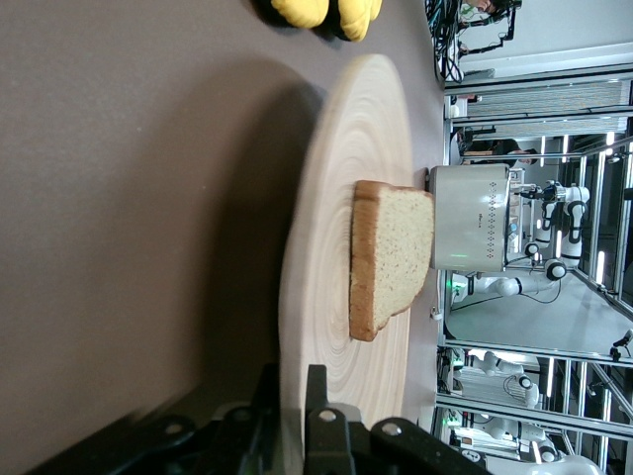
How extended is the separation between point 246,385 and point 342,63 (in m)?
0.24

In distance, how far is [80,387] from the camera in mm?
101

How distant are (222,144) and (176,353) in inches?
3.23

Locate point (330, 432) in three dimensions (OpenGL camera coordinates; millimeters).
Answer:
(3, -54, -108)

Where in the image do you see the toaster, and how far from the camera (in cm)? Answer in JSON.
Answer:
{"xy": [470, 218], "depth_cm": 87.6}

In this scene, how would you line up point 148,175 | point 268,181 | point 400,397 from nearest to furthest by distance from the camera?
1. point 148,175
2. point 268,181
3. point 400,397

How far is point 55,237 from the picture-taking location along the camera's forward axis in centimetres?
9.4

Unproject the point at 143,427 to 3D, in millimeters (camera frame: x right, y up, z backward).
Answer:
(-51, -54, -110)

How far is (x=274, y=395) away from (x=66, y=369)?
0.217 ft

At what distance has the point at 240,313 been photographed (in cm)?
17.0

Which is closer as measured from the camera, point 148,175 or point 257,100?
point 148,175

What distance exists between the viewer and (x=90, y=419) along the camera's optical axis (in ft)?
0.34

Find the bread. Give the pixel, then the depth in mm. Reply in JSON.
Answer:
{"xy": [391, 252], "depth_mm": 264}

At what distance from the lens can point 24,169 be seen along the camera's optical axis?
86 mm

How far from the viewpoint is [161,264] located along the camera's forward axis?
127mm

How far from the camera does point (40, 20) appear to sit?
8.9 centimetres

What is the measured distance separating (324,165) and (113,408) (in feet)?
0.33

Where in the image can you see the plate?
(326, 247)

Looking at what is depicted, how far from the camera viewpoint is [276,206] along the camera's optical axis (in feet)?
0.65

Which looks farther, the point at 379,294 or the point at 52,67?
the point at 379,294
